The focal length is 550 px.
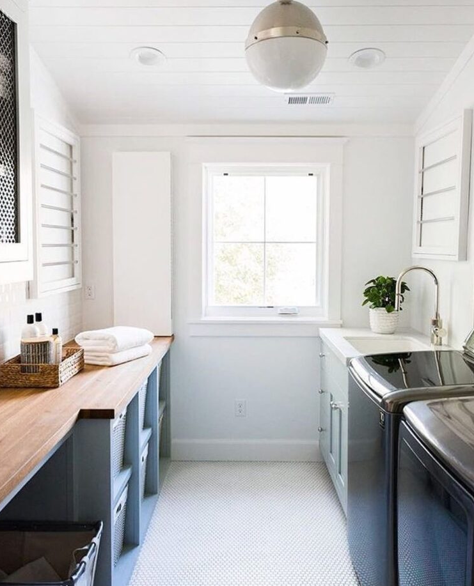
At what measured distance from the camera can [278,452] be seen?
3431 millimetres

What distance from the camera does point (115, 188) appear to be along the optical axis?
325 centimetres

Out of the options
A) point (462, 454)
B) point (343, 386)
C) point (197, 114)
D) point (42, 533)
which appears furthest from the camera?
point (197, 114)

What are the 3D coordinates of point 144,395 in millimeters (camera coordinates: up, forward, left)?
(-508, 2696, 455)

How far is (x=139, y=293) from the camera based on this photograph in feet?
10.8

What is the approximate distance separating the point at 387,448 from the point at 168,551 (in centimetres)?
124

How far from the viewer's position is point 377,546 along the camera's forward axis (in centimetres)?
187

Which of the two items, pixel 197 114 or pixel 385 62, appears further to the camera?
pixel 197 114

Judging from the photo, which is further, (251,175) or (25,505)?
(251,175)

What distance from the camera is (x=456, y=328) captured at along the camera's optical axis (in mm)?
2643

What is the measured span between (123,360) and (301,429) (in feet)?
4.53

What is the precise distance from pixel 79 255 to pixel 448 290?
2.06 meters

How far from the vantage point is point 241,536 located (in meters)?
2.60

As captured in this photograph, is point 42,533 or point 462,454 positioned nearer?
point 462,454

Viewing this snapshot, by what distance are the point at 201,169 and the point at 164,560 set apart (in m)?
2.12

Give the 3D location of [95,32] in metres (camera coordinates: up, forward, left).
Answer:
(1.16, 2.43, 0.63)

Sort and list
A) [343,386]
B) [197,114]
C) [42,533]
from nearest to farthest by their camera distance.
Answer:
1. [42,533]
2. [343,386]
3. [197,114]

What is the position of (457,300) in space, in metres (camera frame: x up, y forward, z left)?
(-0.03, 2.65, -1.07)

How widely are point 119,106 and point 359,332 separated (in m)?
1.88

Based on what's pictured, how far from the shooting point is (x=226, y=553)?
2456 millimetres

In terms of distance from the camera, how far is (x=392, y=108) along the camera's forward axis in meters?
3.09

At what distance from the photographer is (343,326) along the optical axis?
3.38 meters

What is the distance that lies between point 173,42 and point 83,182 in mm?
1113
